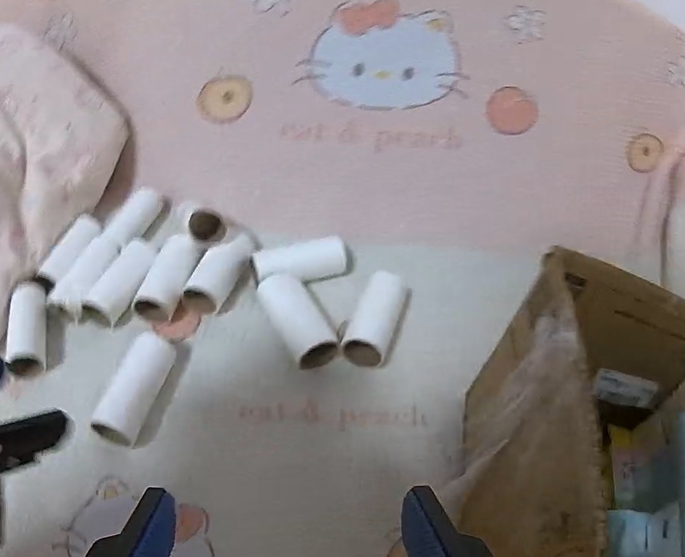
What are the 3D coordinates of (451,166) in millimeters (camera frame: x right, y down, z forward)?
(136, -142, 538)

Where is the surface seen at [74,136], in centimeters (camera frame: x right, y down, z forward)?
(-31.7, -19.3, 46.7)

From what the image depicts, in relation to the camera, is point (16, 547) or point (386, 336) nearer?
point (16, 547)

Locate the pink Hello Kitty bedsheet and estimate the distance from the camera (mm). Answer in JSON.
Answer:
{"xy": [386, 66], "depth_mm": 508}

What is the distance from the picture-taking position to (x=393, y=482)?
0.313 metres

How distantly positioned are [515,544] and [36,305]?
461 millimetres

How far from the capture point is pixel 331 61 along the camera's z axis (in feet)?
1.664

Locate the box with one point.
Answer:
[532, 438]

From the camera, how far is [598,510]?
0.164m

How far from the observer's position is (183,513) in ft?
0.913

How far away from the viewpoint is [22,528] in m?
0.243

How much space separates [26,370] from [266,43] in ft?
1.498

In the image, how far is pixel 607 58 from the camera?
470 mm

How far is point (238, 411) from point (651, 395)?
39.0 cm

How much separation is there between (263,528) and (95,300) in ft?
0.889

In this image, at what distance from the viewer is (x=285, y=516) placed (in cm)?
28.7

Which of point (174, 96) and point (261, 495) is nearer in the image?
point (261, 495)

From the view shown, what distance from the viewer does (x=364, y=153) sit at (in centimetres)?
54.1

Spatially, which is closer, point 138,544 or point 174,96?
point 138,544
